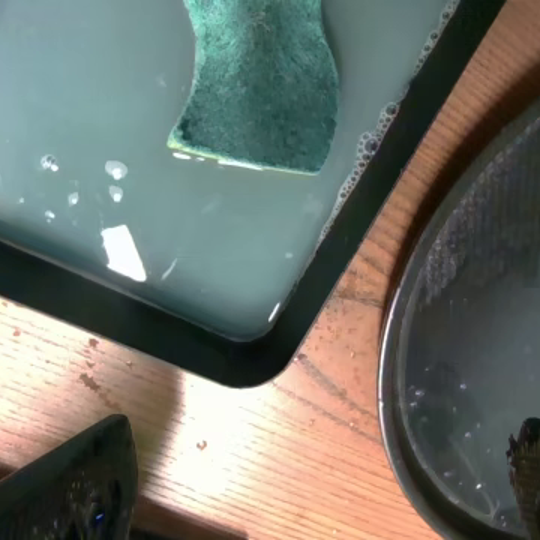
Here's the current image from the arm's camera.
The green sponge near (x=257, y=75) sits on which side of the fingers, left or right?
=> Left, judging by the image.
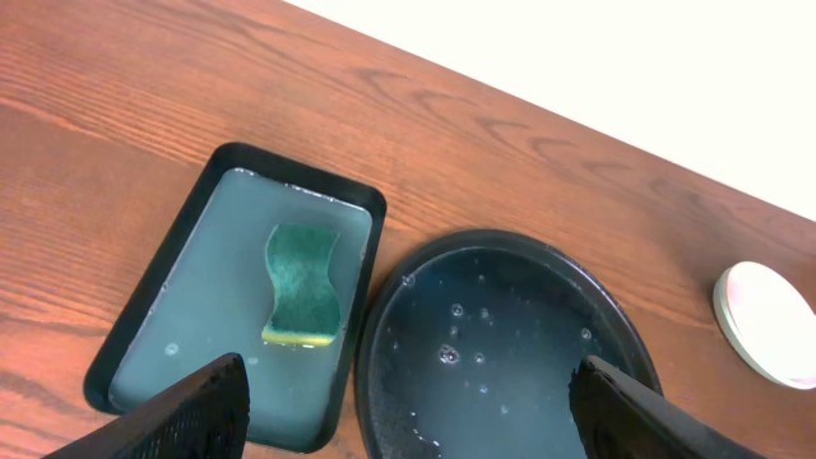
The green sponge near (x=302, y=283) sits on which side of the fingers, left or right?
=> Left, judging by the image.
